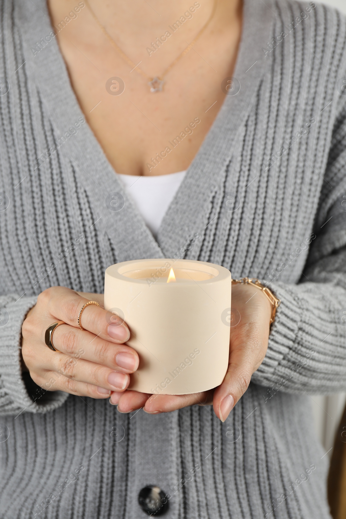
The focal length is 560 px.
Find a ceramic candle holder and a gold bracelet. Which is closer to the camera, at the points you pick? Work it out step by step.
Ceramic candle holder: at (173, 321), depth ≈ 33.4 cm
Gold bracelet: at (264, 290), depth ≈ 45.3 cm
Depths: 33.4 < 45.3
Closer to the camera: ceramic candle holder
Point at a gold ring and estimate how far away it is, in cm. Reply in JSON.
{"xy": [51, 334], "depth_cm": 39.2}
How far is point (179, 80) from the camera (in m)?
0.557
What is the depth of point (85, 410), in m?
0.523
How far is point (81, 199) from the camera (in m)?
0.509
